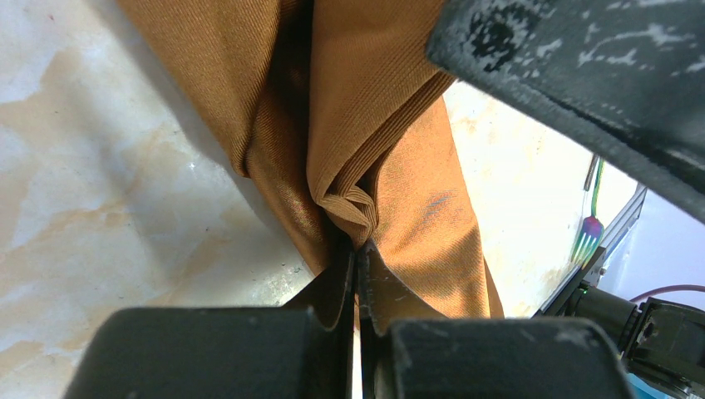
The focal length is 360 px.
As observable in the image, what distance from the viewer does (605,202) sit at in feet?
1.492

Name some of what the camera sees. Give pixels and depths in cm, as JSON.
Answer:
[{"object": "marbled desk", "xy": [107, 191], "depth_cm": 9.0}, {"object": "orange napkin", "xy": [367, 100], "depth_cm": 8.1}, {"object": "fork", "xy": [588, 233], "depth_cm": 41.1}]

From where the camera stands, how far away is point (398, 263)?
6.74 inches

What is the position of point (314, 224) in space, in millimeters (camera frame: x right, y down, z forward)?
(-15, 9, 126)

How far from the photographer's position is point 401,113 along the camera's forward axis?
85 millimetres

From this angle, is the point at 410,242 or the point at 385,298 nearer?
the point at 385,298

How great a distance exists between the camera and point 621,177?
0.471 meters

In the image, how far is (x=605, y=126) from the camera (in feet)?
0.185

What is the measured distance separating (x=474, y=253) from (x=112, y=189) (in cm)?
16.7

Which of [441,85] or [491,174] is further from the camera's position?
[491,174]

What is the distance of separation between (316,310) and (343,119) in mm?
46

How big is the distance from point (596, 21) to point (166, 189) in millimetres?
102

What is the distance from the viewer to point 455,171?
0.179m

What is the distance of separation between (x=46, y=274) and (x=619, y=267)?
80.7cm

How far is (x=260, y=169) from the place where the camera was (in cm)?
11.1

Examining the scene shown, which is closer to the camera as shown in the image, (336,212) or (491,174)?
(336,212)

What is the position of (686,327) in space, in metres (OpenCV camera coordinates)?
(0.326, 0.128, 0.353)

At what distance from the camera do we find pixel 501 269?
285 mm
